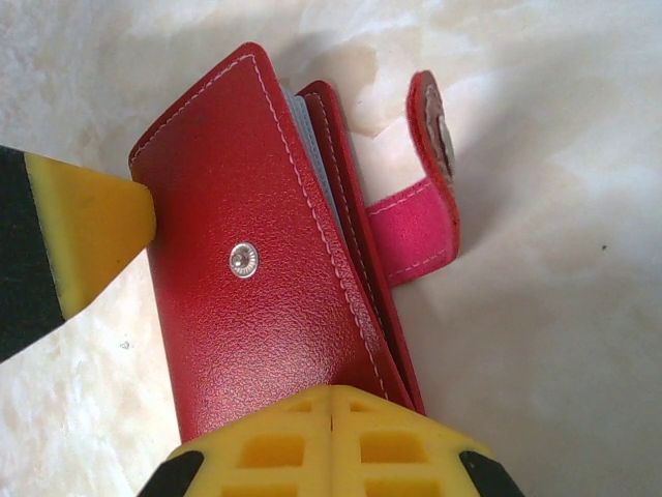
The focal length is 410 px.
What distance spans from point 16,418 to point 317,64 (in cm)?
25.3

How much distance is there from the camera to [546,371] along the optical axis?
81mm

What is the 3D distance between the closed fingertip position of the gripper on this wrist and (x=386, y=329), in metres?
0.021

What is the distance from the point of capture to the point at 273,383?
9.8 cm

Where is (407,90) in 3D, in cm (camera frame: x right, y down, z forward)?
(1.9, -4.1, 10.3)

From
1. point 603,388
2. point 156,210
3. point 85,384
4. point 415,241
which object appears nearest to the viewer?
point 603,388

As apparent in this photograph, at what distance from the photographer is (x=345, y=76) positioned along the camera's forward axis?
0.375 ft

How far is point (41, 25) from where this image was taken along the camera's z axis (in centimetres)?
25.0

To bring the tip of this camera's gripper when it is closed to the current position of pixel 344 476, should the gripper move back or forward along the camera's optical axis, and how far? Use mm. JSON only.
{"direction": "back", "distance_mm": 35}

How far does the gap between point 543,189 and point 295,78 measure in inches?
3.16

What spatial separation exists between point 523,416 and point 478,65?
3.04 inches

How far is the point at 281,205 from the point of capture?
0.097m

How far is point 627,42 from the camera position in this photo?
7.7 centimetres

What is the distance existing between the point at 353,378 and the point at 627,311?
0.054 m

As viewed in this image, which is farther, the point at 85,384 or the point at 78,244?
the point at 85,384

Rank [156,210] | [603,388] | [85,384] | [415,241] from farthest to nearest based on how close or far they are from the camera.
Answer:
1. [85,384]
2. [156,210]
3. [415,241]
4. [603,388]

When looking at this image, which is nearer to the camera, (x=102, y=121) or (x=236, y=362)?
(x=236, y=362)

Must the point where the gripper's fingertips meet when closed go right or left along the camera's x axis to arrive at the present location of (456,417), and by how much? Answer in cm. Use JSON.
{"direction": "right", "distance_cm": 2.7}

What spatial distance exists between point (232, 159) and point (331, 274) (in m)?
0.041

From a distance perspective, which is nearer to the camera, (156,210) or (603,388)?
(603,388)

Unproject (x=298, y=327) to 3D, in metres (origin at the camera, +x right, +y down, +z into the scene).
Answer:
(-0.008, 0.017, 0.095)

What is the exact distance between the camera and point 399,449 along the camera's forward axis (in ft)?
0.237

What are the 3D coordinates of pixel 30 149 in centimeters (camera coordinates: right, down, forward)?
(-18.4, -6.3, 24.6)

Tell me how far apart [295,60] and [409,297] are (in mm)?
81

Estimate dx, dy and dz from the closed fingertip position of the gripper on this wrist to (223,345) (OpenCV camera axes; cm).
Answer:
(-2.8, -1.1, 1.2)

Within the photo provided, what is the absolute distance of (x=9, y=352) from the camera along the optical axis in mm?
81

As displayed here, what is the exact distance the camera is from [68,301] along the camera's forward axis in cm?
8.7
